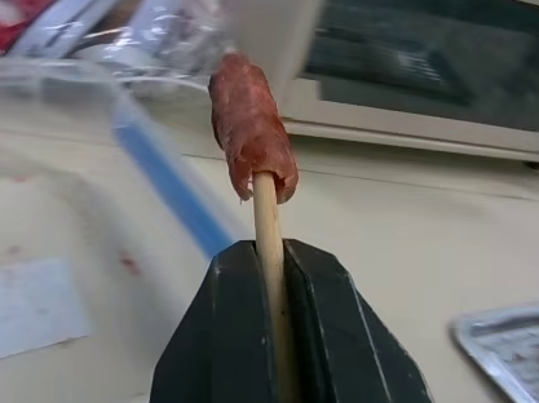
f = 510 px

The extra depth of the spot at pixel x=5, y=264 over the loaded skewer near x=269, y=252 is 15 centimeters.
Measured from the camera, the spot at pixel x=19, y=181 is 30 centimeters away.
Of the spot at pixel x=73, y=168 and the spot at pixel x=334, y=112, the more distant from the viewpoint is the spot at pixel x=334, y=112.
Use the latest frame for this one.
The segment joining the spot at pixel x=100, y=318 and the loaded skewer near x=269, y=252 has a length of 17 centimeters.
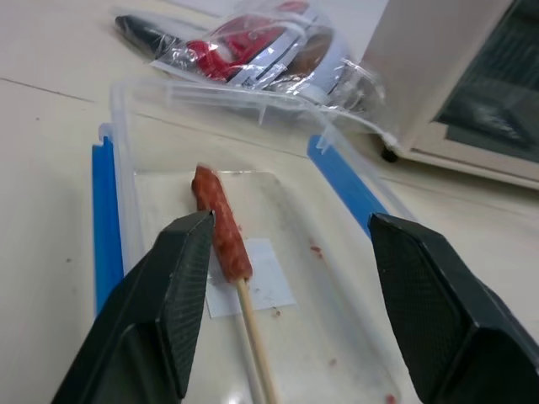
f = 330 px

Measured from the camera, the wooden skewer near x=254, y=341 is 15 centimeters away.
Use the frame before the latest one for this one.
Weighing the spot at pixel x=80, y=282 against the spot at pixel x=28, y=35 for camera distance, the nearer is the spot at pixel x=80, y=282.
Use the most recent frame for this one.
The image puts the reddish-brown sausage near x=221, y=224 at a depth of 19 centimeters.
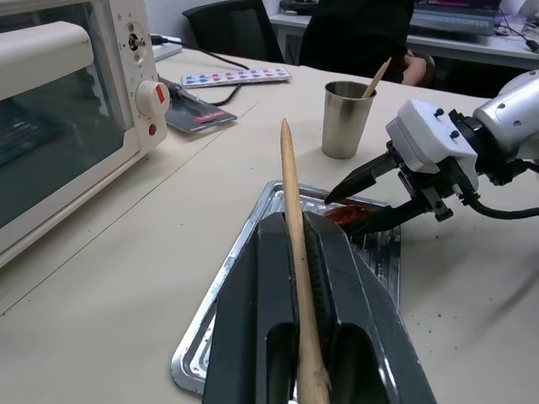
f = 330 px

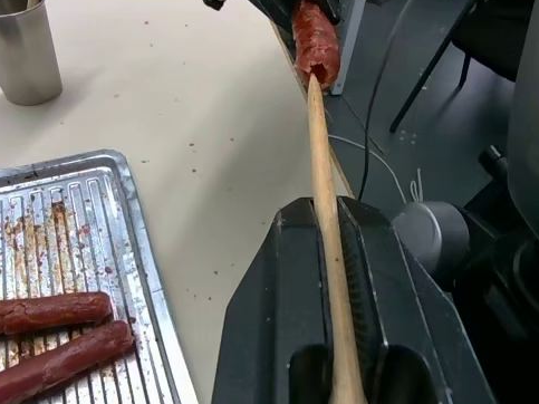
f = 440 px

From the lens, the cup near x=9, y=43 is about 37 centimeters away.
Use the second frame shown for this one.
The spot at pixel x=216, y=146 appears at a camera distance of 28 centimeters.
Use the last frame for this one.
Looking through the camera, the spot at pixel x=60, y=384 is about 24 centimeters away.
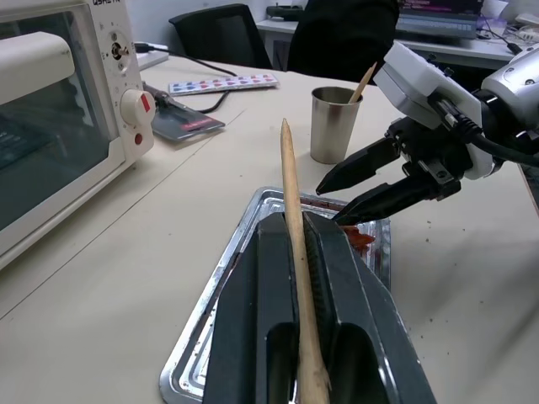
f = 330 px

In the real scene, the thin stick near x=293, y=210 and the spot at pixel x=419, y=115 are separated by 16 centimeters, point to point.
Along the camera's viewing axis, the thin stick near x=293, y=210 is 10 centimeters out.
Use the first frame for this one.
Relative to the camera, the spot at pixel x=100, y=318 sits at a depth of 23 centimeters.
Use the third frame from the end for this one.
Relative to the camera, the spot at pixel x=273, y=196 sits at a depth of 38 centimeters.
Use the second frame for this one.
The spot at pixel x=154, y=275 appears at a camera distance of 6 centimeters.
